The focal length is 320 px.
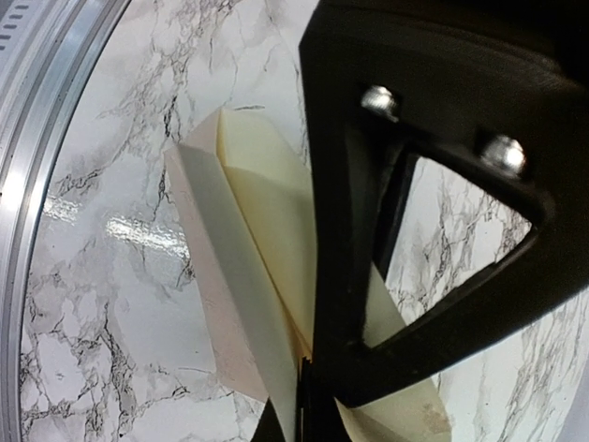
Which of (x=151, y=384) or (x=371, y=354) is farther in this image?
(x=151, y=384)

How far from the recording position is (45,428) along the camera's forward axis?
0.543ft

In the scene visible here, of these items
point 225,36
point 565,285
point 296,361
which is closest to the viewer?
point 565,285

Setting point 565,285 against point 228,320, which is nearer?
point 565,285

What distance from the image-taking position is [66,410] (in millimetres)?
173

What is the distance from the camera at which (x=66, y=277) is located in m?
0.18

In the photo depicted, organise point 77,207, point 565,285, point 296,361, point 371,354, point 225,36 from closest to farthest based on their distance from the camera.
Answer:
point 565,285
point 371,354
point 296,361
point 77,207
point 225,36

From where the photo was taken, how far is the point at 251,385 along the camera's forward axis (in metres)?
0.21

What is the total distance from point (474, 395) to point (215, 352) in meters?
0.26

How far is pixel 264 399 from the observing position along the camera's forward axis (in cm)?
21.2

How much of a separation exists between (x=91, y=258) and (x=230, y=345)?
11.2 cm

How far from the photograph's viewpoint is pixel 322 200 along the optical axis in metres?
0.06

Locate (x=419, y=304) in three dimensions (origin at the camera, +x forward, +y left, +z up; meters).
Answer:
(0.246, -0.103, -0.069)

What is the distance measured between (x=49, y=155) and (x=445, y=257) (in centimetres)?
32.2

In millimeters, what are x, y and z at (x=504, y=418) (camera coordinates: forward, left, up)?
(278, -250, -234)

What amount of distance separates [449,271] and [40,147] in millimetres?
339

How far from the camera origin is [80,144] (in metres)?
0.19

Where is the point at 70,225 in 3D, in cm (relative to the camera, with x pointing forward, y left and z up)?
(18.4, 15.2, -0.3)

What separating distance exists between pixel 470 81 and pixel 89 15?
0.29 meters

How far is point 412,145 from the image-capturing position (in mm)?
61

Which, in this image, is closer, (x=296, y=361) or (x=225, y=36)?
(x=296, y=361)

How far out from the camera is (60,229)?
0.18 m

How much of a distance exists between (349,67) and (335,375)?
2.50 inches
